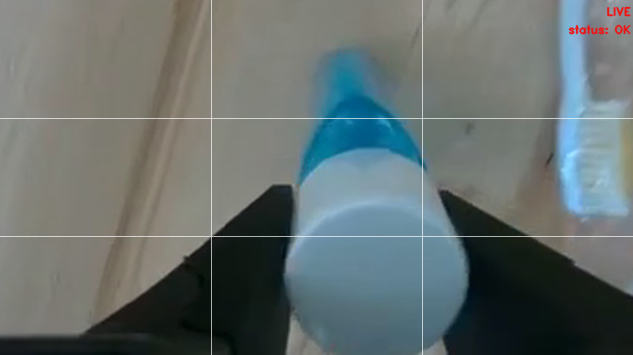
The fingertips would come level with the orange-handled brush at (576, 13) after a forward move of 5.0 cm.
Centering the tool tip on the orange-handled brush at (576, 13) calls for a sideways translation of 5.6 cm right.
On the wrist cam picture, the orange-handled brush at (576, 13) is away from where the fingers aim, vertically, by 2.7 cm up.
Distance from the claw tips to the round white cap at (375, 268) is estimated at 3.8 cm.
